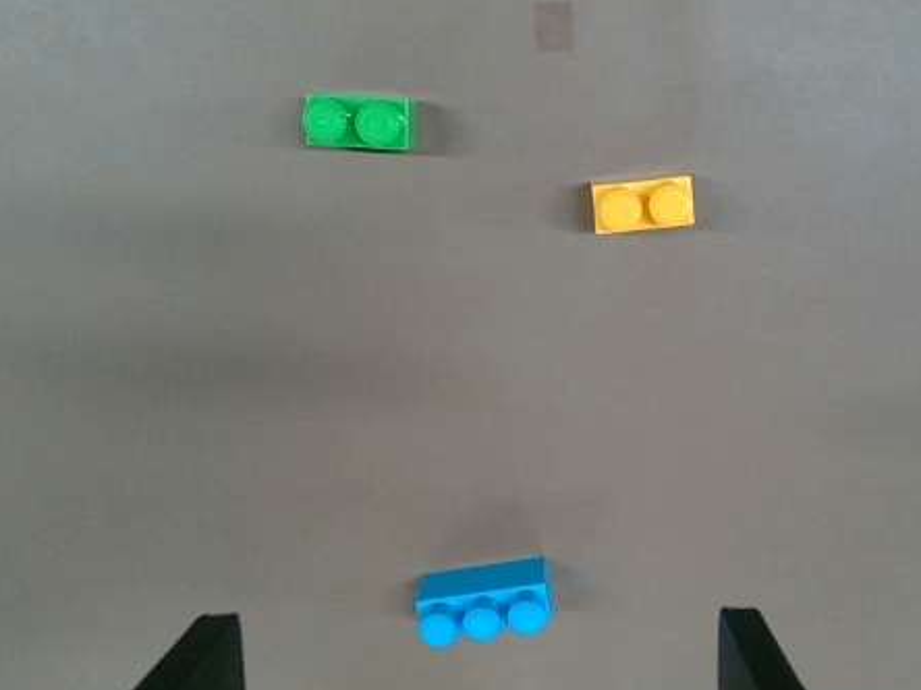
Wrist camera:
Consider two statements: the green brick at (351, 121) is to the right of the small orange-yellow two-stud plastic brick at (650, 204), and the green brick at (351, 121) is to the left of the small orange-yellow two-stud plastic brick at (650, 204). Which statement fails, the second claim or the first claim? the first claim
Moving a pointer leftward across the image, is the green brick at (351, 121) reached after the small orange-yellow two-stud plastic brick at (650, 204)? yes
